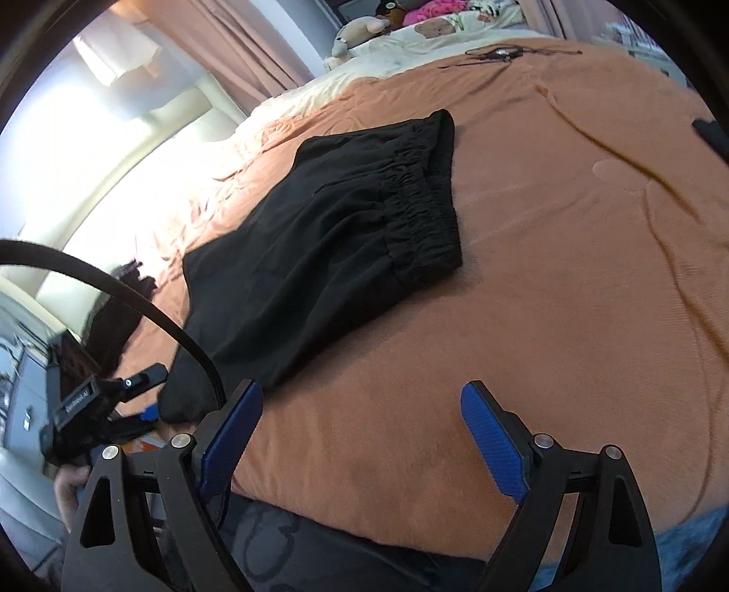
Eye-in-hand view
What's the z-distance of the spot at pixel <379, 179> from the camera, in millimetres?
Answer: 246 millimetres.
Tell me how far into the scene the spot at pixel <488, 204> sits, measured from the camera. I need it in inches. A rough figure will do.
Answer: 8 inches.
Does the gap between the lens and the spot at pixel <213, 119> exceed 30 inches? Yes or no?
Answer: Yes.
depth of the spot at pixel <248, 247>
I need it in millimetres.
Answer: 310 millimetres.
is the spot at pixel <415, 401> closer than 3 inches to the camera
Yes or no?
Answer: No.
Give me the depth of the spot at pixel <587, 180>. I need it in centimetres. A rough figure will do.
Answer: 16 centimetres.
